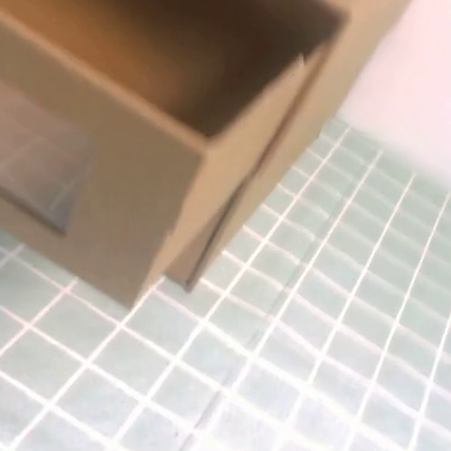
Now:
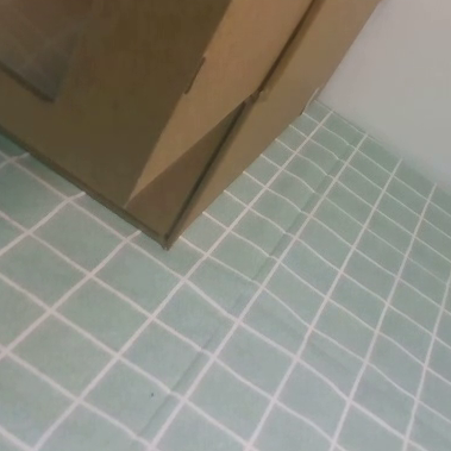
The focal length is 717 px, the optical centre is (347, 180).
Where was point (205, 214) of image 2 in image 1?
[224, 253]
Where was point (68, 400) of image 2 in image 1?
[103, 445]
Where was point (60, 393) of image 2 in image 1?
[96, 439]
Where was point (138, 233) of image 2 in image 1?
[163, 280]
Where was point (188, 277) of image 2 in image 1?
[208, 318]
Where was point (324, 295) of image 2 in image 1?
[335, 321]
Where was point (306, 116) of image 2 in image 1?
[323, 137]
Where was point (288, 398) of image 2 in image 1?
[299, 425]
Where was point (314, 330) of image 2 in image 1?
[325, 357]
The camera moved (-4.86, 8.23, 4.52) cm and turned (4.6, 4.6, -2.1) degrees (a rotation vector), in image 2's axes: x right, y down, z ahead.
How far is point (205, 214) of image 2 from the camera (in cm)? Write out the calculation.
In image 1: (224, 253)
Lens distortion: small
Corrected for the turn = (224, 253) rotated by (-4.6, -4.6, 2.1) degrees = (158, 308)
Shift in y = 308 − 214 = 94 px
Pixels from centre = 308 − 180 = 128 px
Depth = (focal length × move down − pixels from centre × move ahead) ÷ shift = (717 × 8.23 − 128 × 4.52) ÷ 94 = (5900.91 − 578.56) ÷ 94 = 5322.35 ÷ 94 = 56.6 cm
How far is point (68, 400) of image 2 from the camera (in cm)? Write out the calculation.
In image 1: (103, 445)
Lens distortion: small
Corrected for the turn = (103, 445) rotated by (-4.6, -4.6, 2.1) degrees = (16, 512)
Shift in y = 512 − 400 = 112 px
Pixels from centre = 512 − 180 = 332 px
Depth = (focal length × move down − pixels from centre × move ahead) ÷ shift = (717 × 8.23 − 332 × 4.52) ÷ 112 = (5900.91 − 1500.64) ÷ 112 = 4400.27 ÷ 112 = 39.3 cm
